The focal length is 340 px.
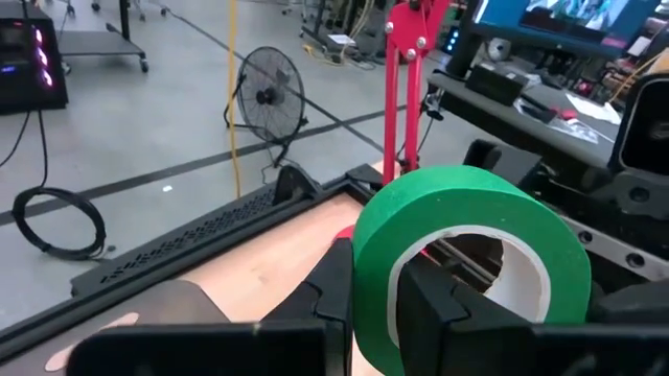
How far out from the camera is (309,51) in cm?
407.7

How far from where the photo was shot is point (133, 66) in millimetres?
2579

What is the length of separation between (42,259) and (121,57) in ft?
6.725

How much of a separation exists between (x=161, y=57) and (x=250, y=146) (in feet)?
4.733

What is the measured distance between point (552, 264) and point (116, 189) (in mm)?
1831

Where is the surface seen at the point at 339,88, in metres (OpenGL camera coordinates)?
(0.021, 1.018, -3.344)

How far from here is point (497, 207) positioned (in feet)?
0.268

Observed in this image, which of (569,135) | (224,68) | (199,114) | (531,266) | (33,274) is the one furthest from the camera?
(224,68)

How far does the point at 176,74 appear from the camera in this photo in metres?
2.658

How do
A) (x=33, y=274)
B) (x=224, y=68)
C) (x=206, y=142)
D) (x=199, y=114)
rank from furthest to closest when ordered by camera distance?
(x=224, y=68) → (x=199, y=114) → (x=206, y=142) → (x=33, y=274)

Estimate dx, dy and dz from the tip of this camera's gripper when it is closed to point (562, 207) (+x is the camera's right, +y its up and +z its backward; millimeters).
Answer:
(99, 11, -52)

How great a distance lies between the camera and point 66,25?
2781 millimetres

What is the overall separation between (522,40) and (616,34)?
37.0cm

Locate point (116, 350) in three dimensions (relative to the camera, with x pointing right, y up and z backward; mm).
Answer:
(-24, -17, -36)

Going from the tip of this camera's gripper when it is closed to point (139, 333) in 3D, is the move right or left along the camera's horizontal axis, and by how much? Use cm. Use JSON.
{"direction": "left", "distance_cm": 3.1}

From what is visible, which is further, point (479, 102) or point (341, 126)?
point (341, 126)

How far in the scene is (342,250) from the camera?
0.314 ft

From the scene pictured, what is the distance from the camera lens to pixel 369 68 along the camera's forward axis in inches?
164.11

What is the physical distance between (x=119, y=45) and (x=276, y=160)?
5.467ft

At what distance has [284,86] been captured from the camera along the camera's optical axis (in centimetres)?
195.9

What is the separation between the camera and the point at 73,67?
2.337 metres

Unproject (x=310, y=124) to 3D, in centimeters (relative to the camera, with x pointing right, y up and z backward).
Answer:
(-19.8, 50.5, -257.5)

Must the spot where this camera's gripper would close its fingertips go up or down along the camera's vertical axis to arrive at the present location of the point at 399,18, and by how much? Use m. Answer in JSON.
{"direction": "up", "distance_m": 0.169}

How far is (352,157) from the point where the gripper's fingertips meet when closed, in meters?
2.250

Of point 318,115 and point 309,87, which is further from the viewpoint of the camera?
point 309,87

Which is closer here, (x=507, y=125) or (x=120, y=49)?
(x=507, y=125)

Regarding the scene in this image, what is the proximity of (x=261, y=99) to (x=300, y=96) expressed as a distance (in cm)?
29.4
